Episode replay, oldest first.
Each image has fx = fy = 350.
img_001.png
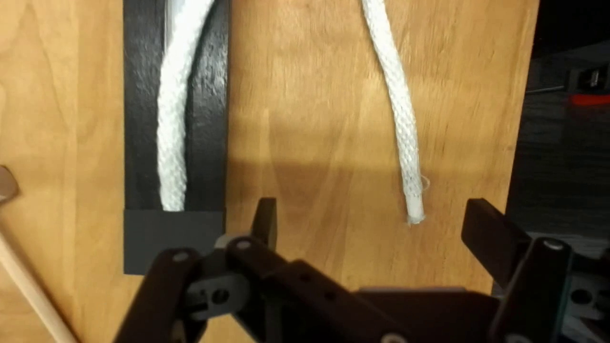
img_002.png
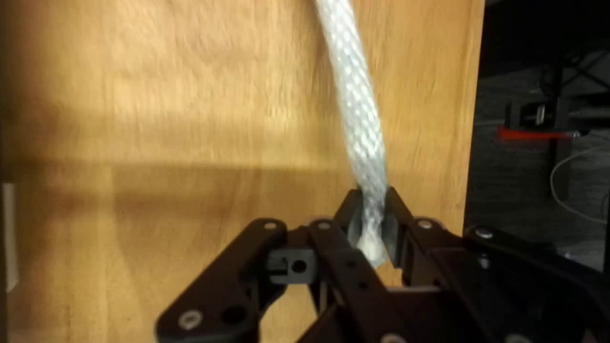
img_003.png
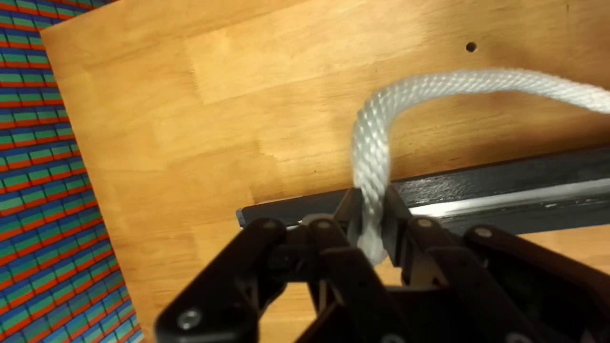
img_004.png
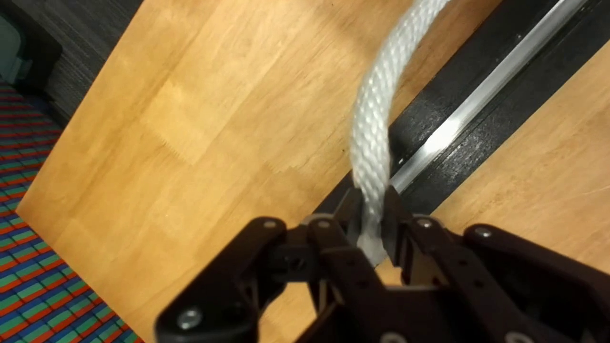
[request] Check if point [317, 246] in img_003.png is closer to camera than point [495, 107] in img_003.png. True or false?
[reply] true
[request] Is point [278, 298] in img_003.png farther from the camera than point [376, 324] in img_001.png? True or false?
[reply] true
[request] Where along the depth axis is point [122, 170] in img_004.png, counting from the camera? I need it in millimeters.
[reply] 391 millimeters
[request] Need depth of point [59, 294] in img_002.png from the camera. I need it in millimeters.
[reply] 179 millimeters
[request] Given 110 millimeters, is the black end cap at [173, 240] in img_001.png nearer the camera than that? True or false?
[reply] false
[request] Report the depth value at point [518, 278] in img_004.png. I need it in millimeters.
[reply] 107 millimeters
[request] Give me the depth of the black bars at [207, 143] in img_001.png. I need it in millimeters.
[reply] 247 millimeters
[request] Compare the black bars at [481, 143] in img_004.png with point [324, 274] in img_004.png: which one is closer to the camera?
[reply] point [324, 274] in img_004.png
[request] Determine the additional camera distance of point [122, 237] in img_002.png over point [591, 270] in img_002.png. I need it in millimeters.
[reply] 84 millimeters
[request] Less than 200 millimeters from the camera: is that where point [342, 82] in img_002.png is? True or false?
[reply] true
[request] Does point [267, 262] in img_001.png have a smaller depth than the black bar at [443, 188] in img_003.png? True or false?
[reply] true
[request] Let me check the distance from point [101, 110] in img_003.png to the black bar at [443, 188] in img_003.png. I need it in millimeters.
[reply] 442 millimeters
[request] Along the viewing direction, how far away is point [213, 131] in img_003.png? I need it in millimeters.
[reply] 436 millimeters
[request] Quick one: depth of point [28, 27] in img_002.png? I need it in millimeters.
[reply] 167 millimeters
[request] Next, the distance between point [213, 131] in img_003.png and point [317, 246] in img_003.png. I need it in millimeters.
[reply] 353 millimeters
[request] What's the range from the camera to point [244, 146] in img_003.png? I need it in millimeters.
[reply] 430 millimeters
